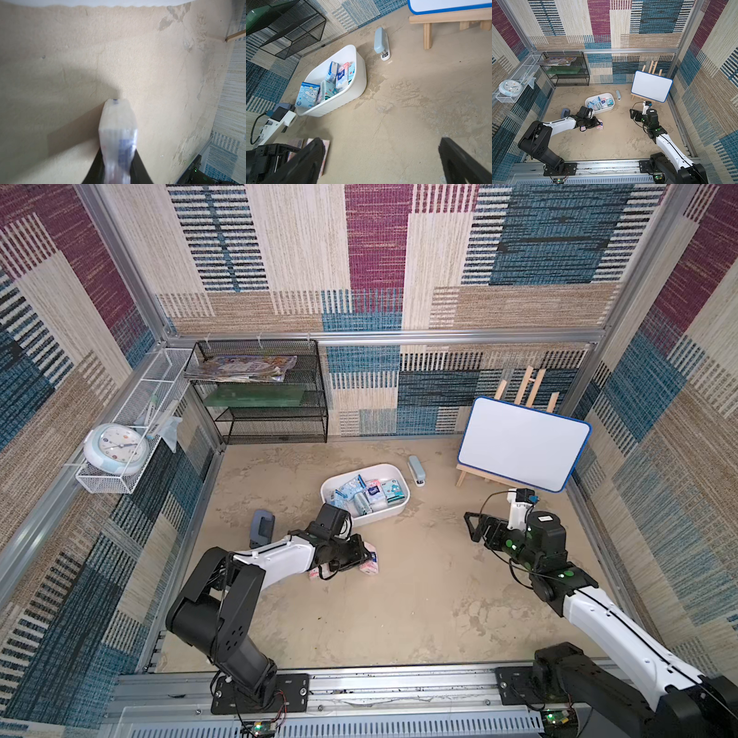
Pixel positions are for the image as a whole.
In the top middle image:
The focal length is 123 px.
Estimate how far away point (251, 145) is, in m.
0.60
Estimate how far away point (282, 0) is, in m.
0.53
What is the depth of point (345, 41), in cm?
56.9
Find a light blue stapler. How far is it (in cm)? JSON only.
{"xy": [382, 45], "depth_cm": 33.2}
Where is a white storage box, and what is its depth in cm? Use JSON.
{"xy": [360, 80], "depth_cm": 33.2}
